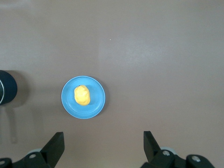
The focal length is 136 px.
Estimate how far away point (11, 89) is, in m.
0.586
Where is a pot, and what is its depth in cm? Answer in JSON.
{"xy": [7, 91], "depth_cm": 56.3}
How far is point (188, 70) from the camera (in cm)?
61.3
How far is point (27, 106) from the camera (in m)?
0.637
